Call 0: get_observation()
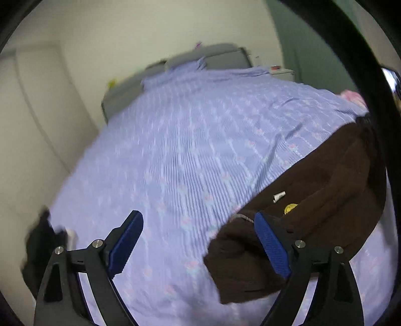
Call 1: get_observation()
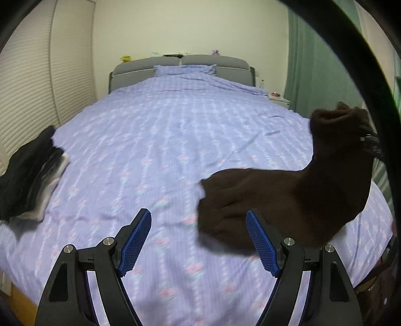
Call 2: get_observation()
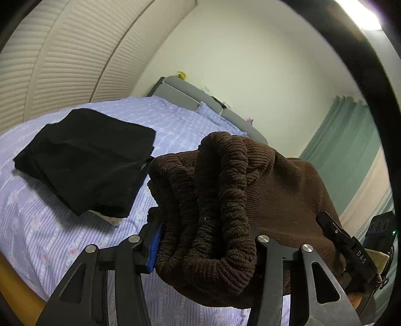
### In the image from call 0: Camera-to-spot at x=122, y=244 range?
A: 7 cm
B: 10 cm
A

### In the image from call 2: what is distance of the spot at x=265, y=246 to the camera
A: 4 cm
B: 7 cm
B

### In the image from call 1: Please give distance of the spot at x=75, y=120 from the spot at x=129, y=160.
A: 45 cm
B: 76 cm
B

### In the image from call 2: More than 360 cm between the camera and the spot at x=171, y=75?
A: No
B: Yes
A

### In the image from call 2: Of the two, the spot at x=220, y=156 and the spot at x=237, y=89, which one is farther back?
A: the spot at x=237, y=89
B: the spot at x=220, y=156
A

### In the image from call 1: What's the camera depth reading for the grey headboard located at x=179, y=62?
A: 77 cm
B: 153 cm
B

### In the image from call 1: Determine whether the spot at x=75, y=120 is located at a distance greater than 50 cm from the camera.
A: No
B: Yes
B

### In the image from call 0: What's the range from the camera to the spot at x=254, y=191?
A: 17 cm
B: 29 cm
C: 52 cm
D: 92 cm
B

